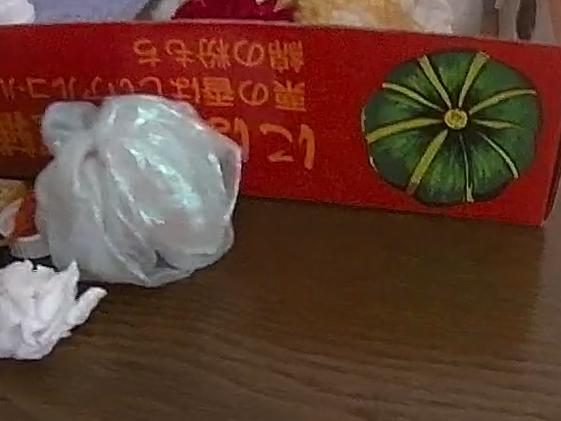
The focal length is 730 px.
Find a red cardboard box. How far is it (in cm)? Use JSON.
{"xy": [433, 124], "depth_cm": 23.3}
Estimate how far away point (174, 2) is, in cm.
32.9
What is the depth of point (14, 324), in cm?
20.0
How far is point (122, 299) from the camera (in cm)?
23.2
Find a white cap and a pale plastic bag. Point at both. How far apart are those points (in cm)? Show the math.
White cap: pixel (2, 4), depth ≈ 31.4 cm
Pale plastic bag: pixel (138, 190), depth ≈ 20.6 cm
Difference in the image plane ≈ 14.2 cm
Depth difference = 31.4 − 20.6 = 10.8 cm
Distance = √(difference in the image plane² + depth difference²) = √(14.2² + 10.8²) = 17.8 cm
